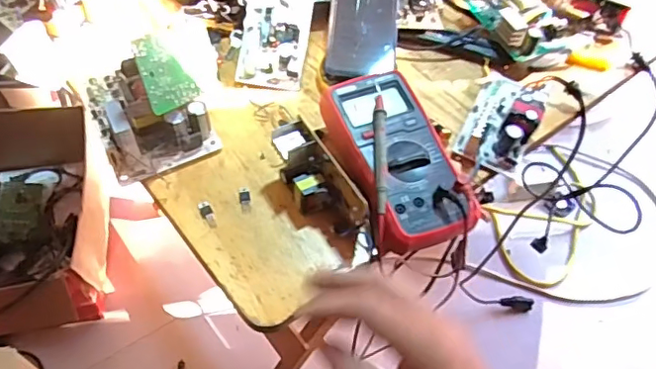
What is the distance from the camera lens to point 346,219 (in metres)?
0.508

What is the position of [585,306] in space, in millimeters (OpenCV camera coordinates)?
(492, 234, 1080)

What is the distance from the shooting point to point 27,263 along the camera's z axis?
100.8 centimetres

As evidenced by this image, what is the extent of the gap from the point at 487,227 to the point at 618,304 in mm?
278

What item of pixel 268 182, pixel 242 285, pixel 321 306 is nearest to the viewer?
pixel 321 306

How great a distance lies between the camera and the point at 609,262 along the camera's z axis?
1.109 meters

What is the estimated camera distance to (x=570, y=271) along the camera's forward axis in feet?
3.677

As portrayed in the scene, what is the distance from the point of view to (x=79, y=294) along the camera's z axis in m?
0.934

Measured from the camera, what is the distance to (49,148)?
120.0 cm

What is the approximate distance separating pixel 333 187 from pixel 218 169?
12.8 cm

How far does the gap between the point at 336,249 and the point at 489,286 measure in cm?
63.9

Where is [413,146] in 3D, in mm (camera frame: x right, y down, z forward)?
(79, -35, 525)

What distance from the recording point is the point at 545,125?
61.4 centimetres

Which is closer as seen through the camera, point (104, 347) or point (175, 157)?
point (175, 157)

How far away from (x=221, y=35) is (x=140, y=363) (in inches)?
24.11

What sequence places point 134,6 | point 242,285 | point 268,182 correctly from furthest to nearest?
point 134,6, point 268,182, point 242,285

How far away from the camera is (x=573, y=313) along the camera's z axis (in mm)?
1075

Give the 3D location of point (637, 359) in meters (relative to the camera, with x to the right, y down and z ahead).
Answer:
(0.568, 0.323, 1.036)

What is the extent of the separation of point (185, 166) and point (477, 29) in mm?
372

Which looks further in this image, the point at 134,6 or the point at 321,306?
the point at 134,6

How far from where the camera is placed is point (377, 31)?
63.6cm

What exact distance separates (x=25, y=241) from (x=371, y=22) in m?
0.794

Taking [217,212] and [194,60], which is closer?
[217,212]
